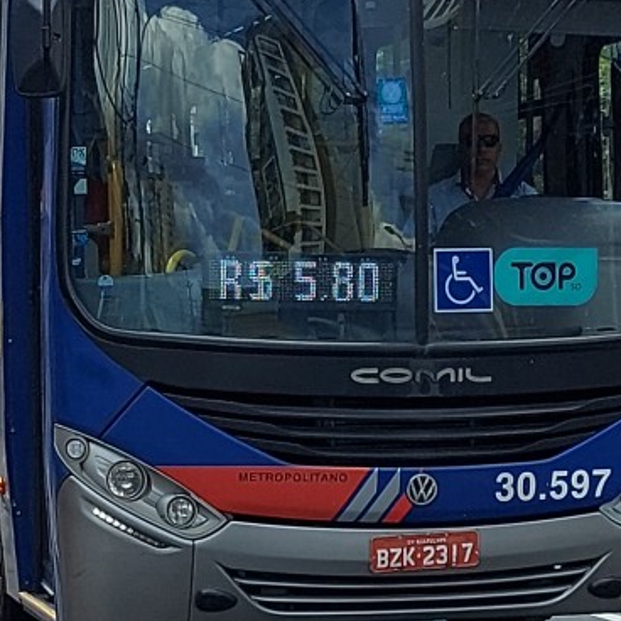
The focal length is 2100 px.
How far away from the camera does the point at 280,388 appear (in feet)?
24.4

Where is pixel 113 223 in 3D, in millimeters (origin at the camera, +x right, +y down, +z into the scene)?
(-710, -314, 7571)

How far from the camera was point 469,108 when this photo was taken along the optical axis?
7675 millimetres

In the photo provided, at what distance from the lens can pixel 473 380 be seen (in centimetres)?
756

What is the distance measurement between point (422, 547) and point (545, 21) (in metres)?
2.00

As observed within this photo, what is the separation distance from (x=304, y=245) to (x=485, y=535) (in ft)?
4.03

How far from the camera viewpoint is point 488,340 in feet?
24.9

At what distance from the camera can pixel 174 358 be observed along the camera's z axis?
24.4ft

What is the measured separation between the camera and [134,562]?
24.2 feet

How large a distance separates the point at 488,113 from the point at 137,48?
131 centimetres

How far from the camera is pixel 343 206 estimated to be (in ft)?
24.7

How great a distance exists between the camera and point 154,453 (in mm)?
7402

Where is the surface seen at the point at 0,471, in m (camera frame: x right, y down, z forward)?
(-1.25, 0.65, 8.44)

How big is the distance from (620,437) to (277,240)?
148 cm

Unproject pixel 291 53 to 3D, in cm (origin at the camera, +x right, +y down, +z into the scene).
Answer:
(-7, -93, 756)

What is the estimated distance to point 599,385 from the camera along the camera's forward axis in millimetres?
7745

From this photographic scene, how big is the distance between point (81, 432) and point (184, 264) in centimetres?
70

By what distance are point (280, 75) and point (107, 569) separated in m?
1.87
